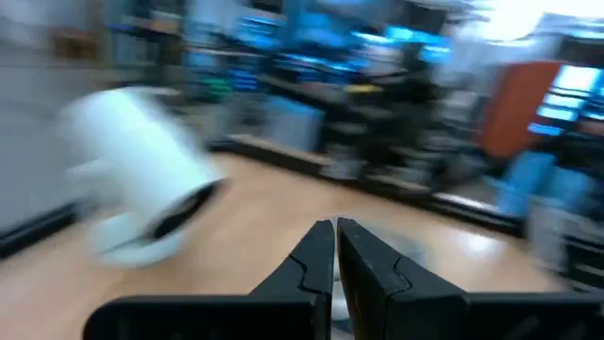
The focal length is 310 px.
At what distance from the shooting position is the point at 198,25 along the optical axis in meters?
3.752

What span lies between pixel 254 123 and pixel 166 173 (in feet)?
10.943

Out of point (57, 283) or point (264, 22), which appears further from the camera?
point (264, 22)

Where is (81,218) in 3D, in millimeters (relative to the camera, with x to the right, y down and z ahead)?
(-300, 61, 408)

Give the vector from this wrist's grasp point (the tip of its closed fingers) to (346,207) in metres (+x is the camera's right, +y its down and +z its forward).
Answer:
(0.077, 0.050, 0.518)

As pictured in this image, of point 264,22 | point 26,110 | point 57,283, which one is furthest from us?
point 264,22

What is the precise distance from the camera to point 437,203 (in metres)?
0.722

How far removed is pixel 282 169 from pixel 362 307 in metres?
0.667

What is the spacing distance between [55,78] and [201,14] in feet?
6.890

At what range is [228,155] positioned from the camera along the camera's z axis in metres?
0.751

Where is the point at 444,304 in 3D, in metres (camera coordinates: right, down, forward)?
(0.019, 0.018, 0.041)

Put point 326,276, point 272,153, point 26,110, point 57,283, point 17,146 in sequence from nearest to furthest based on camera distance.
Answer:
1. point 326,276
2. point 57,283
3. point 272,153
4. point 17,146
5. point 26,110

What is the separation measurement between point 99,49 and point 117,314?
509.0 centimetres

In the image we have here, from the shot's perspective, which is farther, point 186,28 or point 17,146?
point 186,28

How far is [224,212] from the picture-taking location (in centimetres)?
50.5

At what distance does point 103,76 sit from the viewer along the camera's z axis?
414.1 cm

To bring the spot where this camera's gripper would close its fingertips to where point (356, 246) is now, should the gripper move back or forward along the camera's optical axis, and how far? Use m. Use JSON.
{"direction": "back", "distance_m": 0.027}

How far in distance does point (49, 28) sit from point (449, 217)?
5329 mm

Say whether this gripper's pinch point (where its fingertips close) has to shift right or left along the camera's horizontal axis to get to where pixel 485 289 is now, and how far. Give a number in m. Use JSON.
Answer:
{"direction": "right", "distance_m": 0.269}

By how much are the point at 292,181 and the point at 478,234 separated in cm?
41.5

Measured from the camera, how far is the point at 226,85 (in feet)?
12.922

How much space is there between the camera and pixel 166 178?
1.017ft

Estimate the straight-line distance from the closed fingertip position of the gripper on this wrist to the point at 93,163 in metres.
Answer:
0.298

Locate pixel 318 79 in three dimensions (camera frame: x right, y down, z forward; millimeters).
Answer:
(61, -400, 1306)

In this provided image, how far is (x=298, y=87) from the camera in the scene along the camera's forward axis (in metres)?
1.220

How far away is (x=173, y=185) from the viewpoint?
309mm

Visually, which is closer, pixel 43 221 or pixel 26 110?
pixel 43 221
